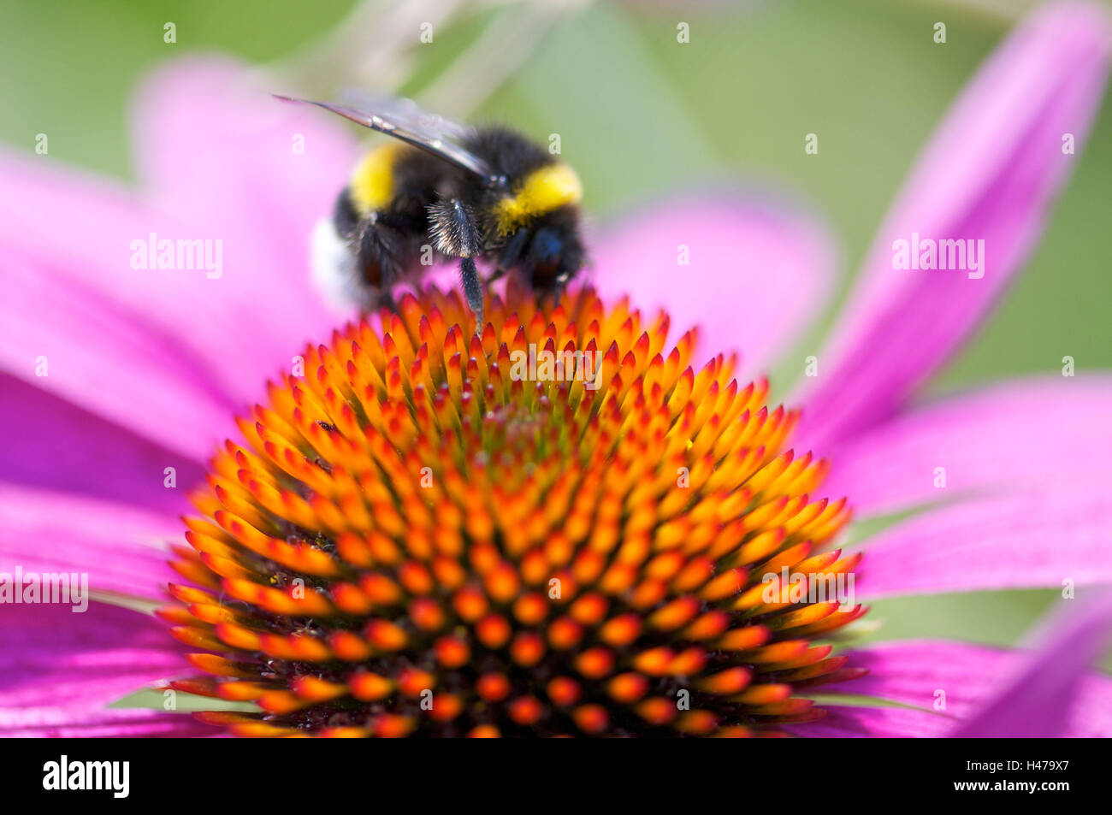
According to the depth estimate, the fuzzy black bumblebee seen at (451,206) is 94 mm from the camera.
